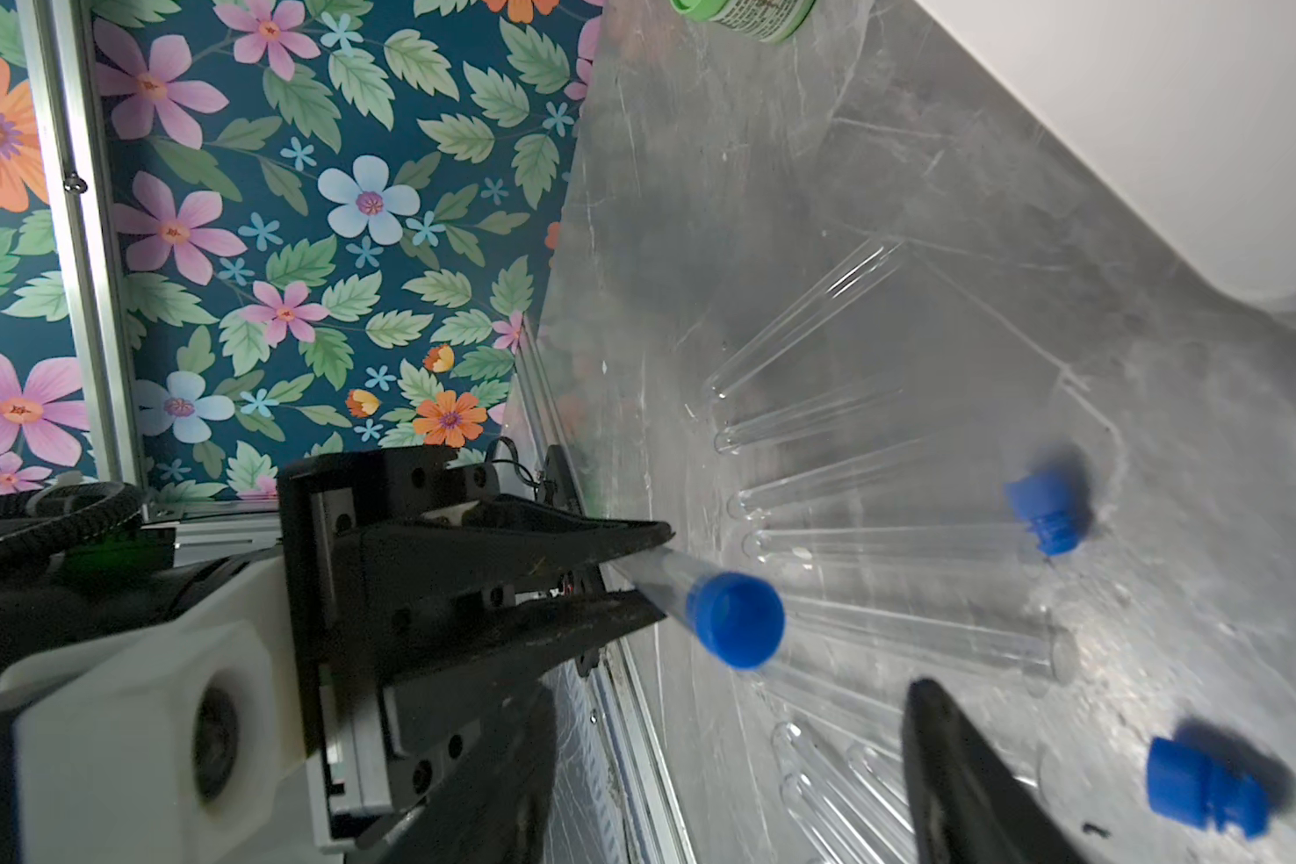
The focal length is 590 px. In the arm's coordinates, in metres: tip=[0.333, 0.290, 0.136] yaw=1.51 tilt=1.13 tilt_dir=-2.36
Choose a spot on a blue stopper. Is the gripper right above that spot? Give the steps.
Blue stopper: pixel (1195, 791)
Spot straight below the gripper: (1099, 629)
Gap right in the image ≈ 0.022 m
Gap up in the image ≈ -0.027 m
Image right, in the arm's axes = (cos(yaw), sin(yaw)) = (cos(1.51), sin(1.51)) = (0.061, 0.998)
Image up, in the arm's axes = (-sin(yaw), cos(yaw)) = (-0.998, 0.061)
Move = gap right × image right + gap up × image up = 0.022 × (0.061, 0.998) + (-0.027) × (-0.998, 0.061) = (0.028, 0.020) m
New position = tip + move = (0.333, 0.290) + (0.028, 0.020) = (0.361, 0.310) m
Distance to move = √(0.028² + 0.020²) = 0.034 m
Lined up (within 0.02 m)? 0.034 ≥ 0.02, so no
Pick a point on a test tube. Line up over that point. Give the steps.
Test tube: pixel (861, 271)
Spot straight below the gripper: (1099, 629)
Gap right in the image ≈ -0.076 m
Gap up in the image ≈ 0.118 m
Image right, in the arm's axes = (cos(yaw), sin(yaw)) = (cos(1.51), sin(1.51)) = (0.061, 0.998)
Image up, in the arm's axes = (-sin(yaw), cos(yaw)) = (-0.998, 0.061)
Move = gap right × image right + gap up × image up = -0.076 × (0.061, 0.998) + 0.118 × (-0.998, 0.061) = (-0.122, -0.069) m
New position = tip + move = (0.333, 0.290) + (-0.122, -0.069) = (0.211, 0.221) m
Distance to move = √((-0.122)² + (-0.069)²) = 0.140 m
Lined up before moving (within 0.02 m)? 0.140 ≥ 0.02, so no
